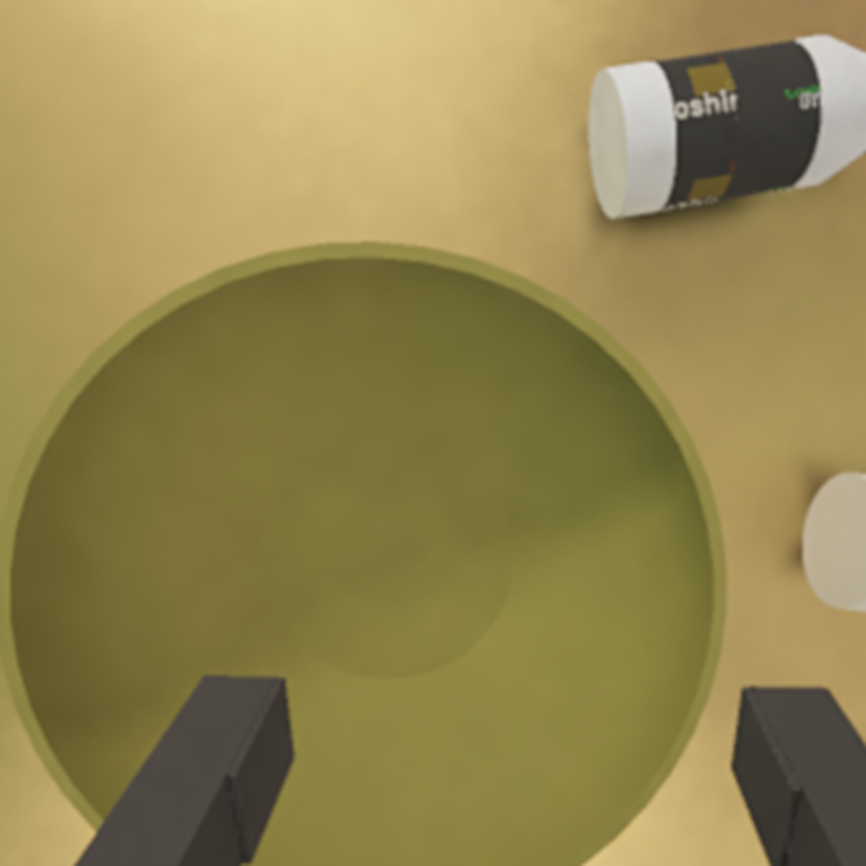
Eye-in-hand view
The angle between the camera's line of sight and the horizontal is 84 deg.
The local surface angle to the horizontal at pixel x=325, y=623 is 0 deg.
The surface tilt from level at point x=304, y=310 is 50 deg.
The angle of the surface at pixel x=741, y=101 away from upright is 87 deg.
